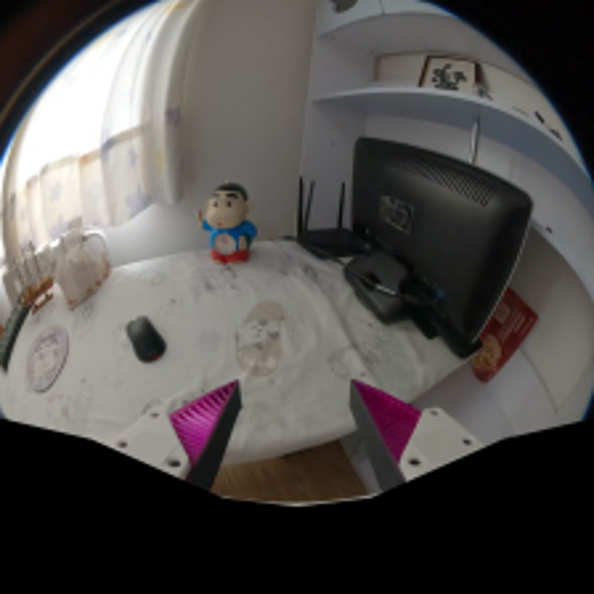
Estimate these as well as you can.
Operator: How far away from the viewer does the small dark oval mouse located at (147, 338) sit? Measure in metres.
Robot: about 0.380 m
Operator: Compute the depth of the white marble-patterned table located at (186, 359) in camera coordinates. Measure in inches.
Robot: about 15.1 in
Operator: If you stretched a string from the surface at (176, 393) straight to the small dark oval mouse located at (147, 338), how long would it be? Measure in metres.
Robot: about 0.134 m
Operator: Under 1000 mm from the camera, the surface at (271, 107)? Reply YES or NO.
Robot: YES
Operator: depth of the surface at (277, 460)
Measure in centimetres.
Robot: about 97.8 cm
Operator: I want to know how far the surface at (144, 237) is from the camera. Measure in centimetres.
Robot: about 79.1 cm
